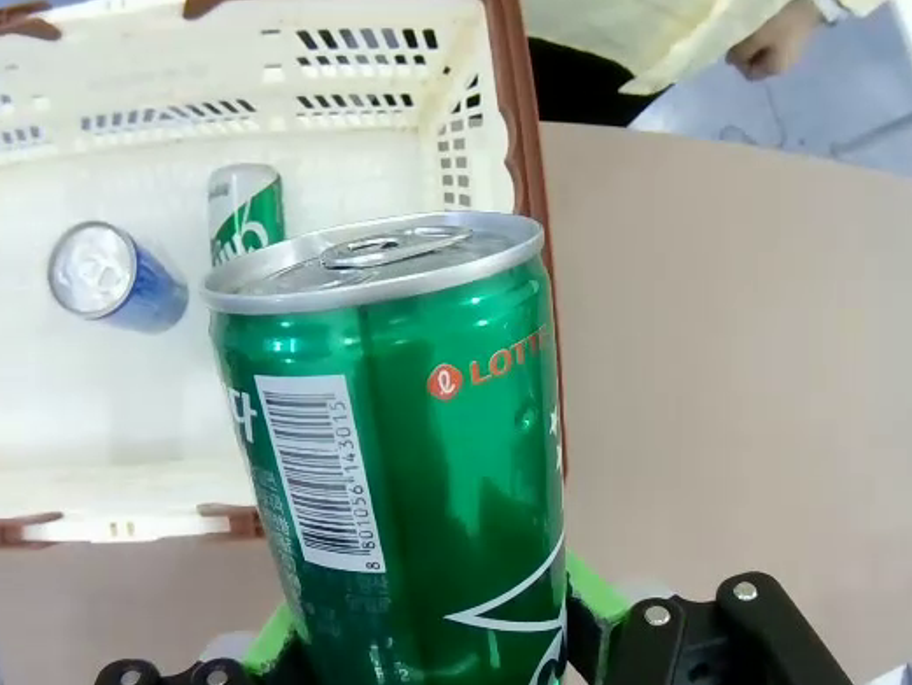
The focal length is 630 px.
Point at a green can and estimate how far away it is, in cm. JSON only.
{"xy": [385, 347], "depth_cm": 7.9}
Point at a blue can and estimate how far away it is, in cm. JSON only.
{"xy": [105, 277], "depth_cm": 30.6}
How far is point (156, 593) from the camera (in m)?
0.435
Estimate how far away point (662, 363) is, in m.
0.489
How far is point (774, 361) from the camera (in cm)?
50.5
